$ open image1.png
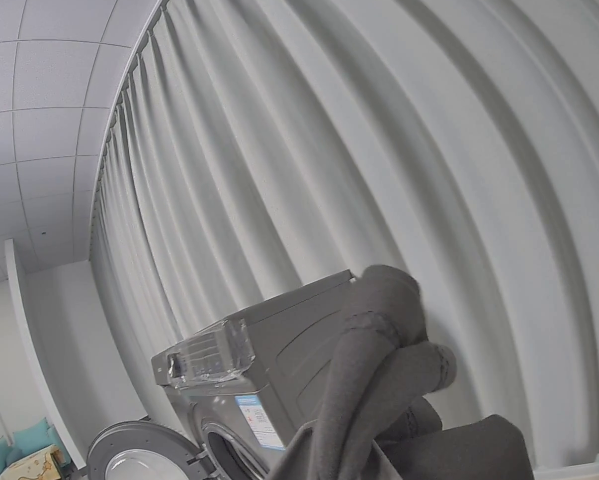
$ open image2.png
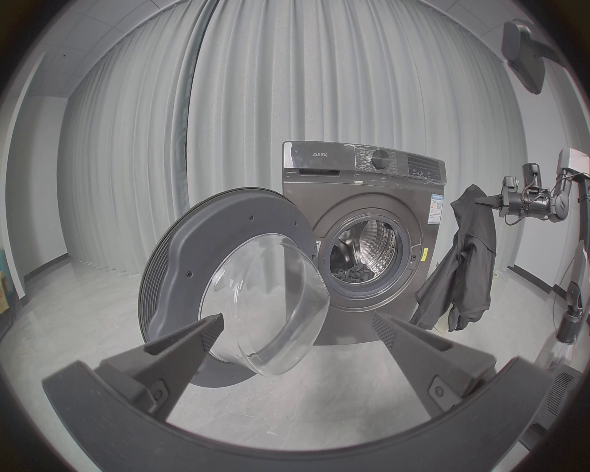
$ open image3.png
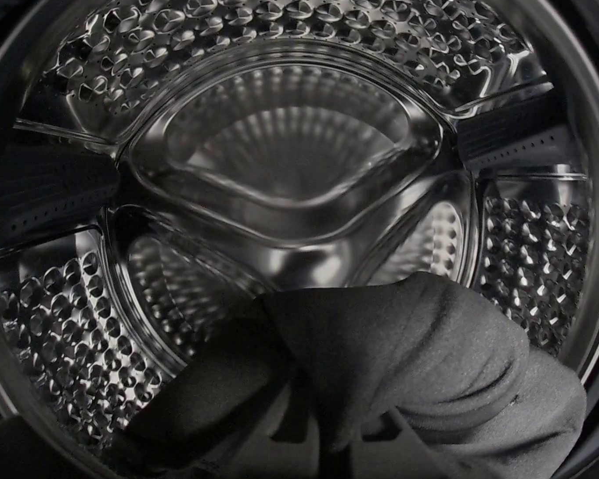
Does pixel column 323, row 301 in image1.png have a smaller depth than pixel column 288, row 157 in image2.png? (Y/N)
N
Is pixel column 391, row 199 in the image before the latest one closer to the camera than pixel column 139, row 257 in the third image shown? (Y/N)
N
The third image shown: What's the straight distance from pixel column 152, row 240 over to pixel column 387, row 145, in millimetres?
302 millimeters
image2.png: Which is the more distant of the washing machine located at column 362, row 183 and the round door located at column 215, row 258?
the washing machine
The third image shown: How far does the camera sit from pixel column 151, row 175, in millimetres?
234 millimeters
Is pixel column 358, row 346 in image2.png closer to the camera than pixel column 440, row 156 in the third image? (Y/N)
N
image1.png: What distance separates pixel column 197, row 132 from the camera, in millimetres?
1134 millimeters
